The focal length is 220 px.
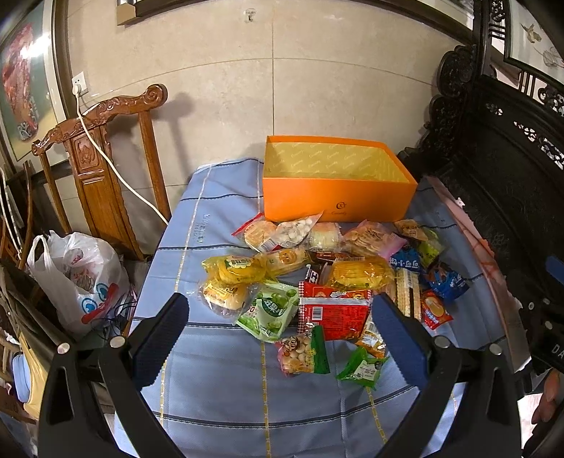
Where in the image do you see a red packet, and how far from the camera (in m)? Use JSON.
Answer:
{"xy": [334, 313], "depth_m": 0.299}

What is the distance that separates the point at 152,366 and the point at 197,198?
0.526 meters

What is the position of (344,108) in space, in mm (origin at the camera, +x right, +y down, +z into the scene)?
(177, -342, 552)

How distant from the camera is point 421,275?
1.189ft

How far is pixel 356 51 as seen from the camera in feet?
1.398

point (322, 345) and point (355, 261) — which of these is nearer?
point (322, 345)

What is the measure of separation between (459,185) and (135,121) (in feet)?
3.318

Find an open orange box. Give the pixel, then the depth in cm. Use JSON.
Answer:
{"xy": [337, 197], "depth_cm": 43.6}

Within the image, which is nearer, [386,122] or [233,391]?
[233,391]

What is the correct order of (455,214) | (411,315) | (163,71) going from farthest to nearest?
(455,214)
(163,71)
(411,315)

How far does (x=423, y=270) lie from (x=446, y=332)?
0.132 m

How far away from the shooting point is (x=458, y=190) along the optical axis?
0.491 m

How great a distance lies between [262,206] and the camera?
52.5 cm

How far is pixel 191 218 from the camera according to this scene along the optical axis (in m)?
0.495

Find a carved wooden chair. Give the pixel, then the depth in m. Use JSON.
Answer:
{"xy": [98, 168], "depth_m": 0.489}

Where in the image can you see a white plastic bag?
(80,281)

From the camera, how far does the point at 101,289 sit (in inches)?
17.90

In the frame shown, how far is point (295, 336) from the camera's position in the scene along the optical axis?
0.282 meters

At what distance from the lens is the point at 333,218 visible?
479mm

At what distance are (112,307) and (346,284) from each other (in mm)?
649

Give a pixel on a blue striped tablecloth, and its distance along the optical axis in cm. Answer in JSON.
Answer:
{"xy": [218, 386], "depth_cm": 25.1}

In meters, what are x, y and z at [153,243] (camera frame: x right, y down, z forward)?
(-0.615, 0.068, 0.943)
